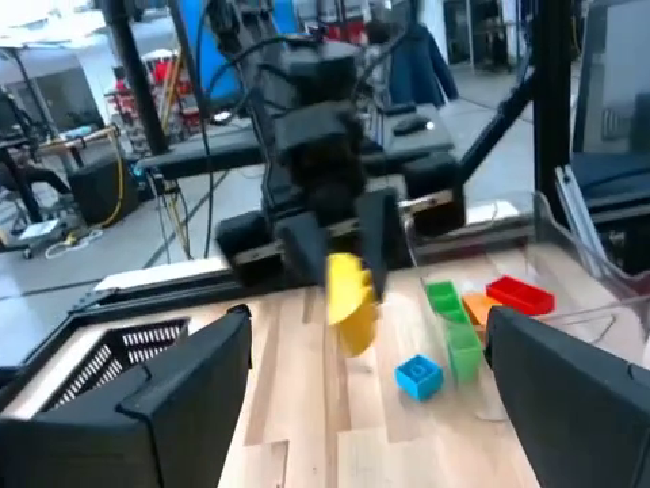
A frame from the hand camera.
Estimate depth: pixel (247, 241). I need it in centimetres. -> 32.9
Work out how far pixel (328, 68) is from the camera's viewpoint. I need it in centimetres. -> 33.9
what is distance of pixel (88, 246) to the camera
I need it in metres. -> 4.061
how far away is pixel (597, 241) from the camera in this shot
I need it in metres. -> 0.528
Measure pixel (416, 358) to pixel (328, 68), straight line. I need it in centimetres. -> 27.2
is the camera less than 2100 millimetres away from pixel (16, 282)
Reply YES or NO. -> NO
